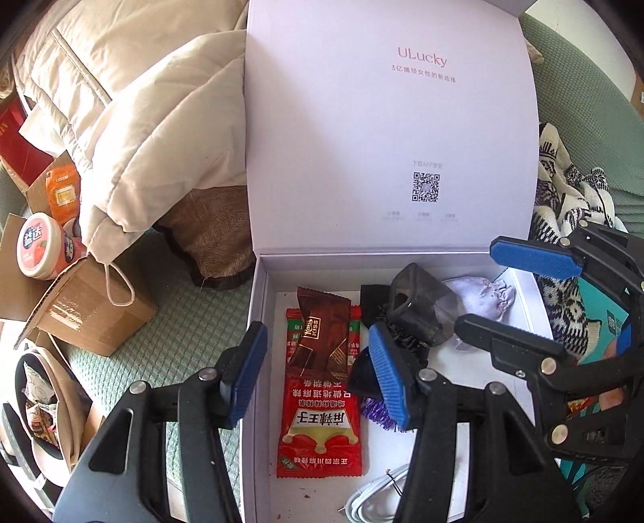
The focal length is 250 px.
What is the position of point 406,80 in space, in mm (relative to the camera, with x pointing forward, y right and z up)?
(93, 44, 88)

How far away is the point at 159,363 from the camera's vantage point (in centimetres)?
17.5

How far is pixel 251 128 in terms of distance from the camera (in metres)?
0.10

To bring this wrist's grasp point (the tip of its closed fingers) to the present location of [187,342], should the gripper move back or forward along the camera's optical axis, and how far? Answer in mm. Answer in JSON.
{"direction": "forward", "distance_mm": 55}

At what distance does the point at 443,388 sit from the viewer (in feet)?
0.20

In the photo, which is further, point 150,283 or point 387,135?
point 150,283

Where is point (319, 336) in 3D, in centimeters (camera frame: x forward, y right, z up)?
(16.8, 0.1, -5.4)

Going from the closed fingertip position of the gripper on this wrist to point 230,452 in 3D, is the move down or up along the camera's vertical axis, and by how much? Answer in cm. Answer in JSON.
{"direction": "down", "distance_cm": 10.1}

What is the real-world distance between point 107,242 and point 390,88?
0.17 meters

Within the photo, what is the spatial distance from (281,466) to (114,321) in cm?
18.0

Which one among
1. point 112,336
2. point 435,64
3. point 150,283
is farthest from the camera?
point 150,283

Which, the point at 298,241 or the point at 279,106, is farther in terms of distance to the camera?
the point at 298,241

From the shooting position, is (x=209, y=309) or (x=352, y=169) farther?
(x=209, y=309)

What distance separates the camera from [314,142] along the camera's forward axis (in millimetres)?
108

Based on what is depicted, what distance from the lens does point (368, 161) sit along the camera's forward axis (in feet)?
0.36

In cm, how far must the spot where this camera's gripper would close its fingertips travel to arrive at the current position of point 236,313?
10.3

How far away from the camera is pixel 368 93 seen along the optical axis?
0.320ft

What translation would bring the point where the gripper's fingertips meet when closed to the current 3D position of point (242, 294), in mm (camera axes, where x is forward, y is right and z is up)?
(84, -68, 3)

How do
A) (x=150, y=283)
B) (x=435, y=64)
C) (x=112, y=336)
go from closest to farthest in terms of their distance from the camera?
(x=435, y=64), (x=112, y=336), (x=150, y=283)

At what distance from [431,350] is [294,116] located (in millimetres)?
177

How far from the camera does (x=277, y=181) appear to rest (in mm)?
116

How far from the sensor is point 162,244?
9.44 inches

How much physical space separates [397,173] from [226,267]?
0.17m

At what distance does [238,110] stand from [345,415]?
184mm

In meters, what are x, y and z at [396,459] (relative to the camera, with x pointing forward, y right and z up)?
(0.121, 0.053, -0.136)

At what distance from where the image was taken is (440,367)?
15.4 cm

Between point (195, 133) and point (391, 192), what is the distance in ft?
0.31
